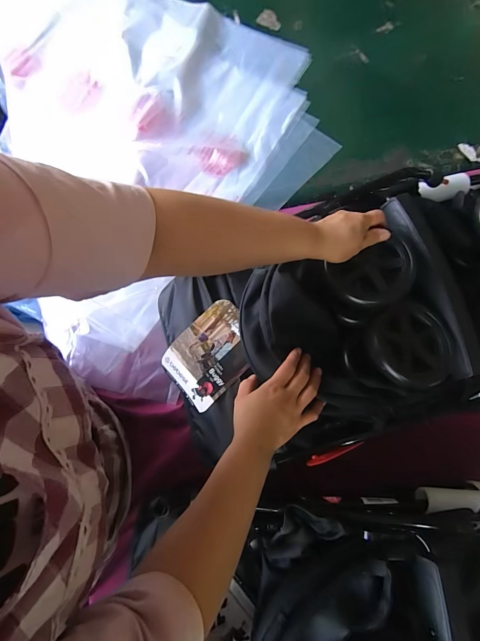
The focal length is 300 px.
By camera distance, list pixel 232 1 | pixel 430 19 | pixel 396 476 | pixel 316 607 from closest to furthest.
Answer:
pixel 316 607 → pixel 396 476 → pixel 430 19 → pixel 232 1

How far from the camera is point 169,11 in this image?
889 mm

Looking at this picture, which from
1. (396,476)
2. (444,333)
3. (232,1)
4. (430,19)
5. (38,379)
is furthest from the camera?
(232,1)

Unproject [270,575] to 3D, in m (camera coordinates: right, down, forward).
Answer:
(0.050, 0.374, 0.420)

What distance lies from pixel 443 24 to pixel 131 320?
3.422 feet

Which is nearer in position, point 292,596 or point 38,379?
point 38,379

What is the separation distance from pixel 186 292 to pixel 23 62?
730mm

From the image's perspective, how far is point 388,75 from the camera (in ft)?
2.495

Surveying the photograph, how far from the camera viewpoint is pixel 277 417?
40.6cm

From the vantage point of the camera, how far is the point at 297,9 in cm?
83.2

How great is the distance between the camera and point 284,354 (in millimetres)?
469

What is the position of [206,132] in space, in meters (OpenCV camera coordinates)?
(-0.070, -0.452, 0.780)

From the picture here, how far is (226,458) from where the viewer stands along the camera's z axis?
380 millimetres

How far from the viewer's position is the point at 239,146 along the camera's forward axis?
753 mm

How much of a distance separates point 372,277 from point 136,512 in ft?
1.850

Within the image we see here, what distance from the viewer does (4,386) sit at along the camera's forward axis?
21.8 cm

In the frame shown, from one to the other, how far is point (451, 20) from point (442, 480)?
1.071m

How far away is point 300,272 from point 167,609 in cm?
44.2

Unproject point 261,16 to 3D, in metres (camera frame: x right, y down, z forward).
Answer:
(0.069, -0.804, 0.859)

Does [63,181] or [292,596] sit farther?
[292,596]

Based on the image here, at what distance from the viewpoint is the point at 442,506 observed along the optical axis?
0.442 m

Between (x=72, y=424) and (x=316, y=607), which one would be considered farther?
(x=316, y=607)

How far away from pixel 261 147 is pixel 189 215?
0.538 metres
